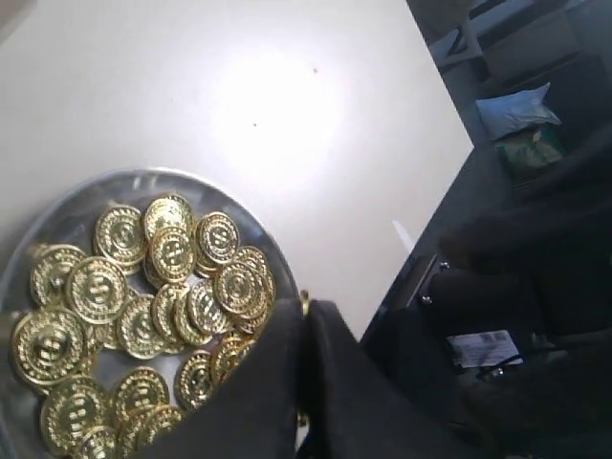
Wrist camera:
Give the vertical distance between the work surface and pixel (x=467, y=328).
5.6 centimeters
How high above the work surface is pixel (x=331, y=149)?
0.0 centimeters
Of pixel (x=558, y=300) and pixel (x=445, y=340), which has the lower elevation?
pixel (x=445, y=340)
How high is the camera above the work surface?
24.6 centimeters
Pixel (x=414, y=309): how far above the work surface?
2.3 centimeters
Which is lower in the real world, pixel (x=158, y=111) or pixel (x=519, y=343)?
pixel (x=158, y=111)
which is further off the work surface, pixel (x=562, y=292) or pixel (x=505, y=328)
pixel (x=562, y=292)
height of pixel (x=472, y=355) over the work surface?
4.4 centimeters
